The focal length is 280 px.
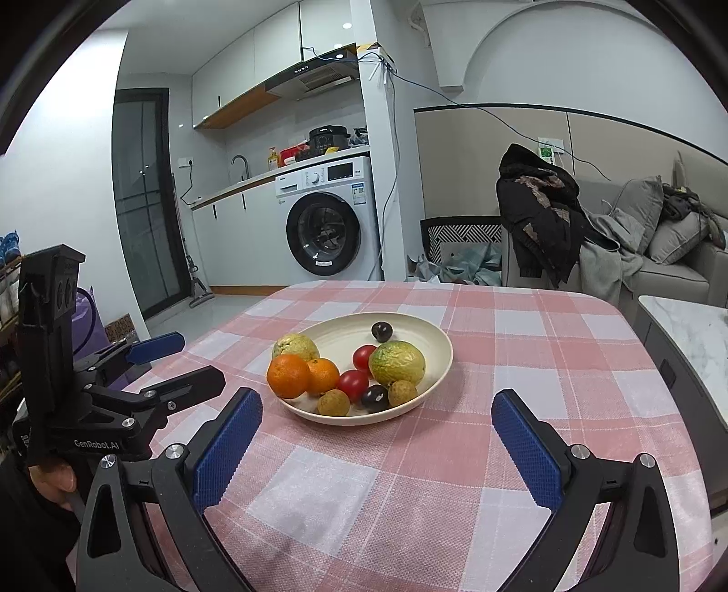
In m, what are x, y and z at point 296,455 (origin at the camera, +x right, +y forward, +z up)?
(-0.067, 0.207, -0.118)

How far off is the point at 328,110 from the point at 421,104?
879 millimetres

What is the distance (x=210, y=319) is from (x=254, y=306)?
181.7 cm

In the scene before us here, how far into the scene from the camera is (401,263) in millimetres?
1564

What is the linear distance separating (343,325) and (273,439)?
19.4 cm

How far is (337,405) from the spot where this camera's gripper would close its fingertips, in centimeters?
11.0

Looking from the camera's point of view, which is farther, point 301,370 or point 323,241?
point 323,241

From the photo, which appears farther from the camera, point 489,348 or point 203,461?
point 489,348

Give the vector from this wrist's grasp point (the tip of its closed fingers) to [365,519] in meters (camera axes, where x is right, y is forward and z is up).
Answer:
(-0.009, 0.021, -0.100)

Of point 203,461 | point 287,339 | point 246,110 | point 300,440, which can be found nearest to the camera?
point 203,461

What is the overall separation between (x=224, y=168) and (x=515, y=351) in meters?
3.590

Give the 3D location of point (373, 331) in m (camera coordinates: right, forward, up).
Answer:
(-0.004, 0.361, -0.021)

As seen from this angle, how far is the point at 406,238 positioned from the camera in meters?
1.589

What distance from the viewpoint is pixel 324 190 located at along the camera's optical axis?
1504 millimetres

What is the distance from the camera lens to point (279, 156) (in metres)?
2.308

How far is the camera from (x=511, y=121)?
1.651 m

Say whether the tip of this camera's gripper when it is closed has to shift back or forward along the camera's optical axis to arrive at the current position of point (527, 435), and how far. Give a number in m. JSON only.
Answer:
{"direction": "back", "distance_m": 0.053}

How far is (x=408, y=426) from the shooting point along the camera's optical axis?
0.747 ft

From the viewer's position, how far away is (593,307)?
0.374m

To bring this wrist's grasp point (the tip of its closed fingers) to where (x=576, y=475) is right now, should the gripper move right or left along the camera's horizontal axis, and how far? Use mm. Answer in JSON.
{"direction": "right", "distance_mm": 53}

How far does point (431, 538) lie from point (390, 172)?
1542 mm

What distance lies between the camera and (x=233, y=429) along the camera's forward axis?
0.082 metres

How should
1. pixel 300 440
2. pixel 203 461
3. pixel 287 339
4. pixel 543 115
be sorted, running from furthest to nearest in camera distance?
pixel 543 115 → pixel 287 339 → pixel 300 440 → pixel 203 461

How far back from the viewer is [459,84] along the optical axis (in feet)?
5.332

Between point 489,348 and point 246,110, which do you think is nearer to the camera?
point 489,348

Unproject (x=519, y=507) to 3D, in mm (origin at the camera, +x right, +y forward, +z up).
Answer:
(96, 136, -129)

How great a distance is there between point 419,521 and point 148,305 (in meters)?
2.846
